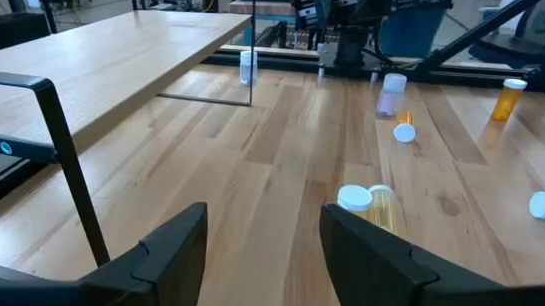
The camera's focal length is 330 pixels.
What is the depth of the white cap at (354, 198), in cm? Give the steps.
Actual size ≈ 2.6 cm
Edges: (338, 198), (372, 198)
Size in the image = 372 − 338 = 34 px
Distance from the camera = focal length × actual size / size in the image = 330 × 2.6 / 34 = 25.2 cm
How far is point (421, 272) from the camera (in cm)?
6.3
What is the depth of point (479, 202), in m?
0.342
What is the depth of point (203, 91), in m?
0.616
